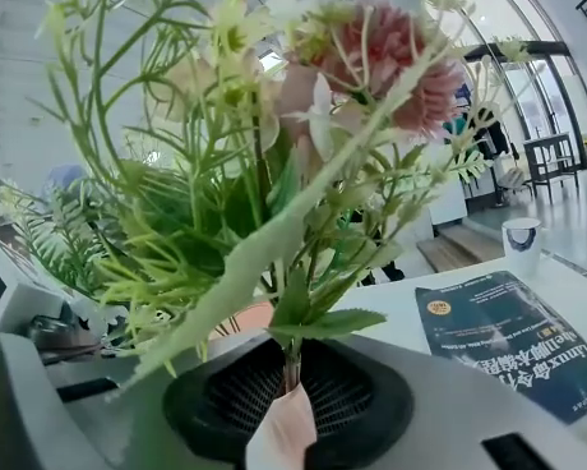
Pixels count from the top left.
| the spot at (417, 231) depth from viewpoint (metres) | 2.46 |
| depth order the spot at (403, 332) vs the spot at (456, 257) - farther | spot at (456, 257) |
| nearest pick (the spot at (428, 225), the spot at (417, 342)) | spot at (417, 342) |
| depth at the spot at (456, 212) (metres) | 2.17 |
